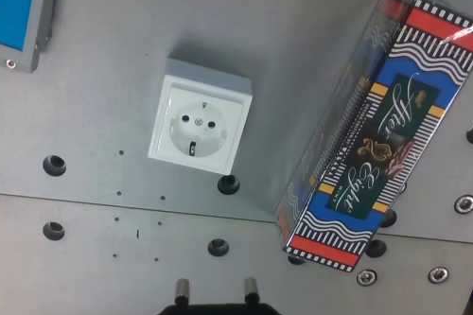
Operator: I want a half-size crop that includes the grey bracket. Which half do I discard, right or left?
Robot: Right
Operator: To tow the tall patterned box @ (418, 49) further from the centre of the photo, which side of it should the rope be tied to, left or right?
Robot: Right
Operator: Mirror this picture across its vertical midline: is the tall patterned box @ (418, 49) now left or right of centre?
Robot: Left
